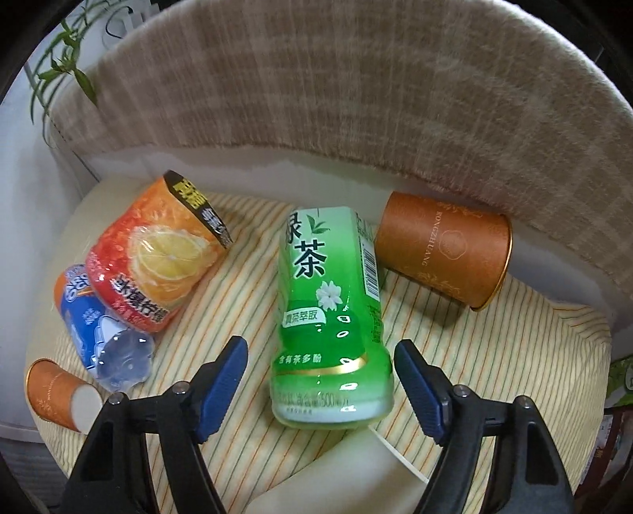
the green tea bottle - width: 5.1 cm
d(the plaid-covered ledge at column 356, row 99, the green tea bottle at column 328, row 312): 11.4 cm
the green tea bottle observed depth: 11.1 cm
